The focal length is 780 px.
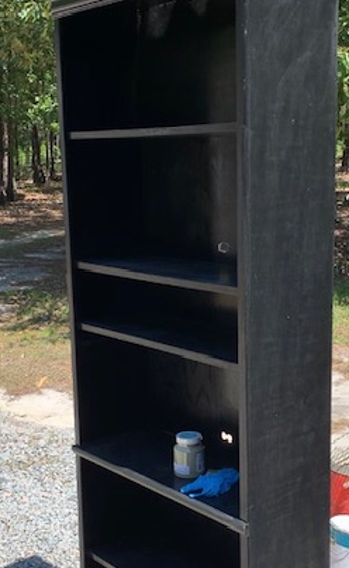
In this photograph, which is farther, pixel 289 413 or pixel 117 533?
pixel 117 533

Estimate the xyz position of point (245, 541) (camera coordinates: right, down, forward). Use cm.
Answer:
(21, 74, 224)

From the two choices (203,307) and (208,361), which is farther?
(203,307)

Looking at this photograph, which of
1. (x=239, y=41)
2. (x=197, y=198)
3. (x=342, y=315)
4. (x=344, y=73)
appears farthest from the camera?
(x=342, y=315)

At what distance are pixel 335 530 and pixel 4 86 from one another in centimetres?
1383

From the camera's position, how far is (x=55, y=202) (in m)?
20.8

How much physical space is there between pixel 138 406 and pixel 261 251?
45.7 inches

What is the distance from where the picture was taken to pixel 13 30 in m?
8.98

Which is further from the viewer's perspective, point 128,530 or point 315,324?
point 128,530

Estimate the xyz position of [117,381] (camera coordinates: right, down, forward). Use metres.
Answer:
(-0.22, 0.38, 3.03)

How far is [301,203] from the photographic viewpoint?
2240mm

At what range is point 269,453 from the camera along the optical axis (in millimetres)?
2256

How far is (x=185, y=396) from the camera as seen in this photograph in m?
2.98

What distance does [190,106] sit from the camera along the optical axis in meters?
2.82

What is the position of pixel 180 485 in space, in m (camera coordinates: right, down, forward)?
(0.02, 0.66, 2.56)

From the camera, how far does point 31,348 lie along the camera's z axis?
7.85m

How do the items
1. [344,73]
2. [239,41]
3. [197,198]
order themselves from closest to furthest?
[239,41] → [197,198] → [344,73]

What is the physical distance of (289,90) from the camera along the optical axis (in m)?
2.15

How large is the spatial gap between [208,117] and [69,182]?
542 mm

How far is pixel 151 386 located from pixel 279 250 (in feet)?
3.69

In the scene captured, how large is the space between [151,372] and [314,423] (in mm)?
919

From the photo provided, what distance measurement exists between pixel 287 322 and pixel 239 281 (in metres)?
0.21

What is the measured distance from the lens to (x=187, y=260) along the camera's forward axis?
2824mm
